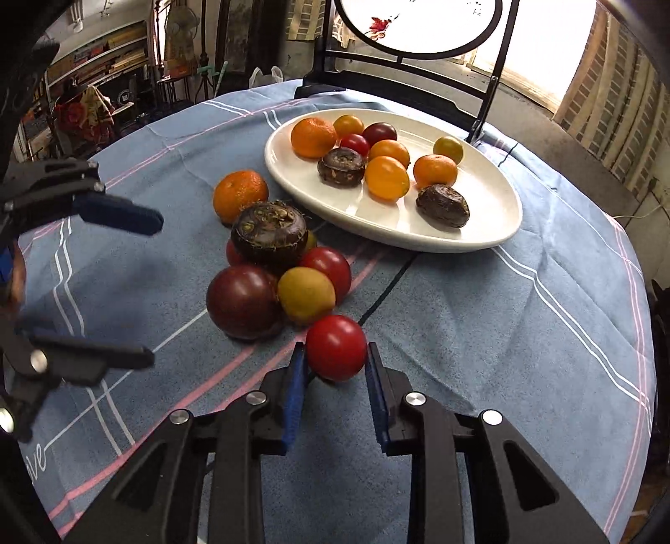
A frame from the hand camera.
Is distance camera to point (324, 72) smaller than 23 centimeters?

no

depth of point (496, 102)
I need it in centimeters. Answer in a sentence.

In this image, the depth of point (496, 102) is roughly 68 centimeters.

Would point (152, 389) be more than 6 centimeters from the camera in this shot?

yes

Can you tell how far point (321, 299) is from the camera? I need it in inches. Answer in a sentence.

The estimated depth of point (321, 299) from the camera is 5 inches.

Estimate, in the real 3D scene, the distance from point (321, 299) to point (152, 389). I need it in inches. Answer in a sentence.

Measured in 3D, the distance from point (321, 299) to point (152, 389) is 4 inches.

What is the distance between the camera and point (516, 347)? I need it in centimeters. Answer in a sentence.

From the lens, point (516, 347) is about 14 centimeters away.

